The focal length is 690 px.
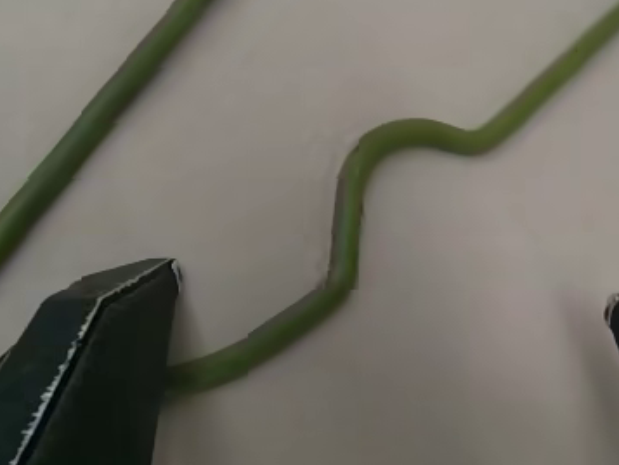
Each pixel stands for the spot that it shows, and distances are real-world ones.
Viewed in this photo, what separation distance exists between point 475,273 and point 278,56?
0.049 meters

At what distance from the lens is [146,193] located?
0.105m

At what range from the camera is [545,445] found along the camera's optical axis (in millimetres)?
107

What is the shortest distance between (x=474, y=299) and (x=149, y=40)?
0.067 m

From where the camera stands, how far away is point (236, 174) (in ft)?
0.358

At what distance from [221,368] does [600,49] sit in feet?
0.325

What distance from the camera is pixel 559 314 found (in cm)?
11.6

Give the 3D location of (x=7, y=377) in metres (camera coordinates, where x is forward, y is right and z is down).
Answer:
(0.064, -0.028, 0.013)

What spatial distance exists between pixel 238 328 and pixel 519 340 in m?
0.047

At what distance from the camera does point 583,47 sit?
0.135 m

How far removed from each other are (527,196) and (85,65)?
3.05 inches

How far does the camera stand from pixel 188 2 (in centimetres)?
11.5

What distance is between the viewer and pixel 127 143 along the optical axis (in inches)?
4.22

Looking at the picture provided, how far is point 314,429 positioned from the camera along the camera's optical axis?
0.329 ft

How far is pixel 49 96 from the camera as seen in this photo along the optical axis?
105mm

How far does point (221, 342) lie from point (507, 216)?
0.179 ft

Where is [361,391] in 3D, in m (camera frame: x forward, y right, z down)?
(0.104, 0.008, 0.024)

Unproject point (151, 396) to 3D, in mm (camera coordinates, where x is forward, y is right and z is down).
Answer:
(81, -18, 19)
